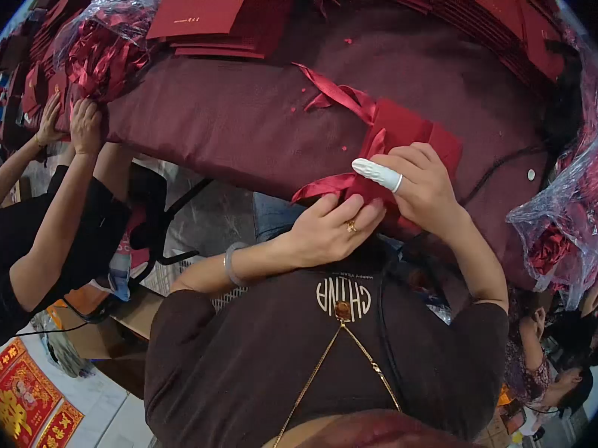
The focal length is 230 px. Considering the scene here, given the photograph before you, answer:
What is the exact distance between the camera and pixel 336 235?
23.9 cm

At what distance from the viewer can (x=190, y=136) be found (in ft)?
0.93

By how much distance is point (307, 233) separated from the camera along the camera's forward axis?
26.0cm

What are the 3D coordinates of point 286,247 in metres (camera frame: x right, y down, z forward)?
(-0.016, 0.028, 0.276)

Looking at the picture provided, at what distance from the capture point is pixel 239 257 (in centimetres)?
30.0

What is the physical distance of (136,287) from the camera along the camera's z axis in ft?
2.27

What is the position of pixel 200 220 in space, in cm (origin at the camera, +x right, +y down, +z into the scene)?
(-53.6, -1.9, 116.4)

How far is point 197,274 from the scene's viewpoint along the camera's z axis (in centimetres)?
33.6

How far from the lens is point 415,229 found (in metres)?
0.31

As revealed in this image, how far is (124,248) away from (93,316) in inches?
11.36

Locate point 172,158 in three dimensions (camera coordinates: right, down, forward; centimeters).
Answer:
(-18.8, -10.0, 29.5)

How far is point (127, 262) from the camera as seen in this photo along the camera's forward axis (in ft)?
1.97

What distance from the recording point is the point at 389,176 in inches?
8.08
